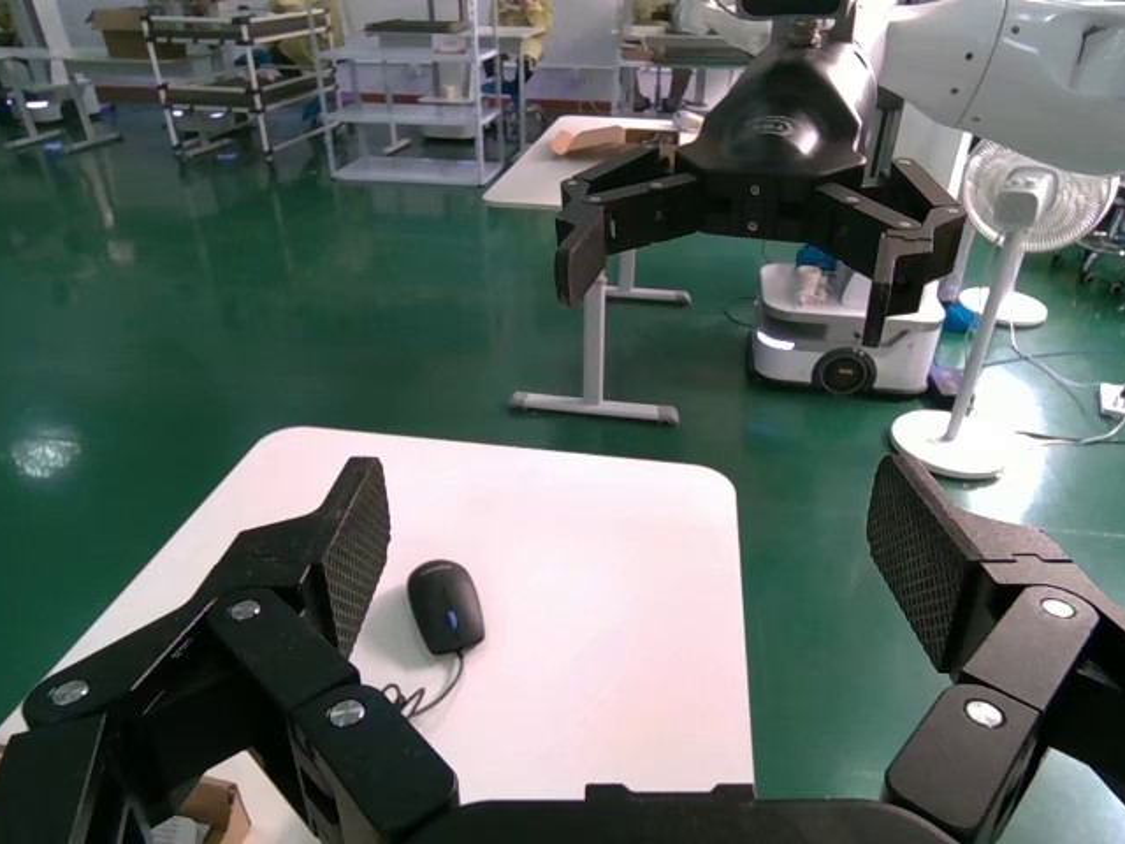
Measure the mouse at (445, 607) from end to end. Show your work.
Real size ~ 8.0 cm
Edges: (430, 561), (460, 651)
Apparent size = sqrt((460 - 430)**2 + (651 - 561)**2) = 95 px
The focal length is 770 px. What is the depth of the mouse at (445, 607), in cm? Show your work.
Depth = focal length * real size / apparent size = 770 * 8.0 / 95 = 64.8 cm
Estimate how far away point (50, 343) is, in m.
2.391
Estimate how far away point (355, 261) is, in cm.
298.7
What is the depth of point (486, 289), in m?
2.797
